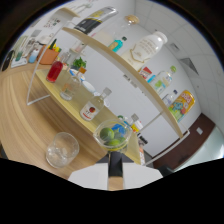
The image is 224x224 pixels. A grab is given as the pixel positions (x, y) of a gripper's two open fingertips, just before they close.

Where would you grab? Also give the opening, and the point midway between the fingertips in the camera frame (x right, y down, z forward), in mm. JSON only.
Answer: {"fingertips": [[49, 136], [77, 160]], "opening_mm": 86, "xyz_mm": [-113, 84, 165]}

